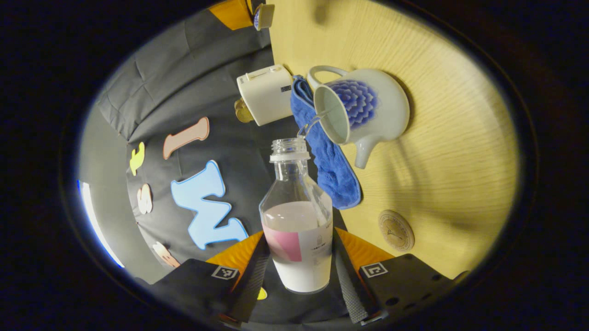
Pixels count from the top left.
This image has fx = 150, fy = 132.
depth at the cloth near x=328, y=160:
34.6 cm
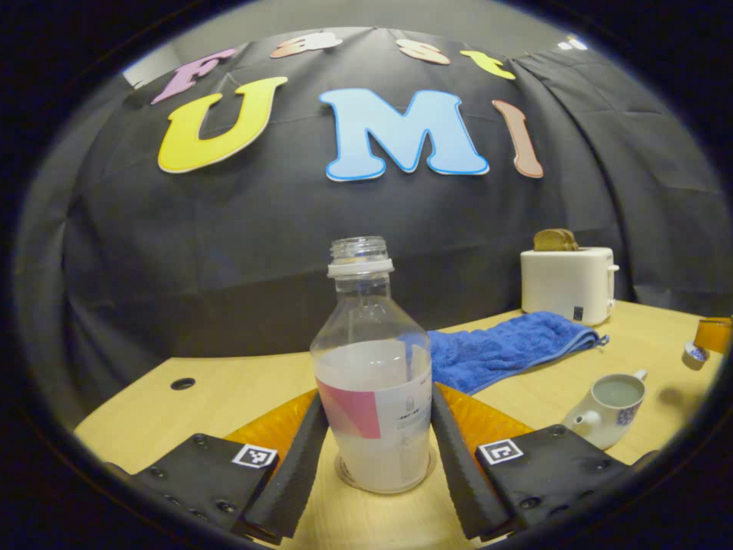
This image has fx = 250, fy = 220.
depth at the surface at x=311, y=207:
44.7 cm
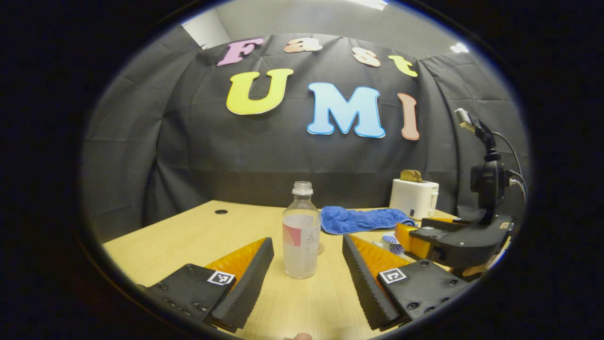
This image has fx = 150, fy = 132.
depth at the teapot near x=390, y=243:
23.4 cm
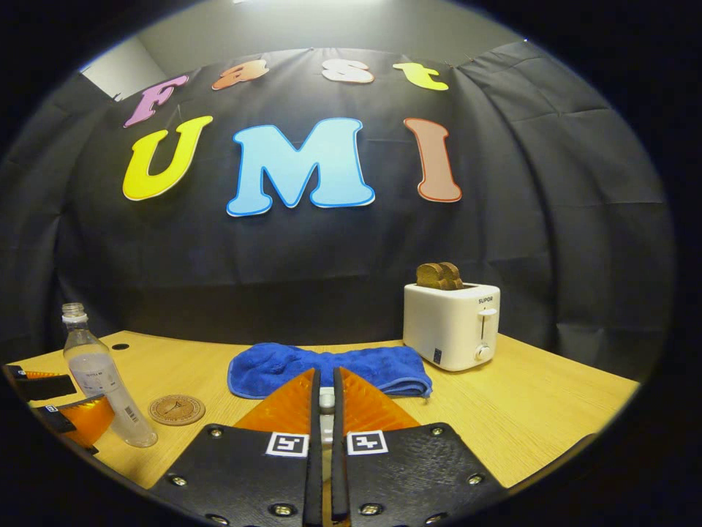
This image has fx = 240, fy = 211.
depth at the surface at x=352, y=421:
7.8 cm
